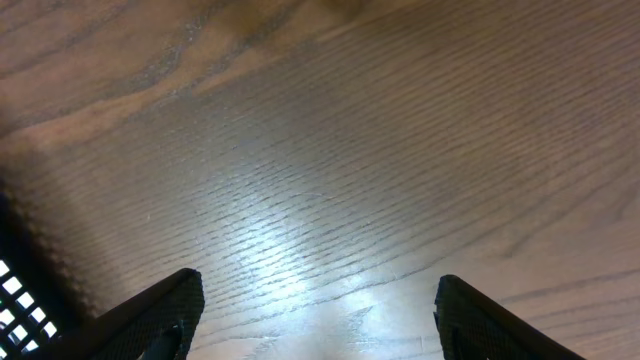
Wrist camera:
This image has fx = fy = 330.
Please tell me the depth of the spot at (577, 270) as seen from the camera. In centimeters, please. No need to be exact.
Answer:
around 23 centimeters
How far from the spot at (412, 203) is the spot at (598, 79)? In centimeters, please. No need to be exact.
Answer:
around 13 centimeters
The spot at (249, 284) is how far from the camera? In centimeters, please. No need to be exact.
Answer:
around 23 centimeters
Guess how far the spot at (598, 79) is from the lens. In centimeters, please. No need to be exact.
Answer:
around 19 centimeters
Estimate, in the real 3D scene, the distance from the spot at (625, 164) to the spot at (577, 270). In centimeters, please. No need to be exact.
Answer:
around 8 centimeters
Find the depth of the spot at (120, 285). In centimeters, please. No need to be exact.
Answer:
around 22 centimeters
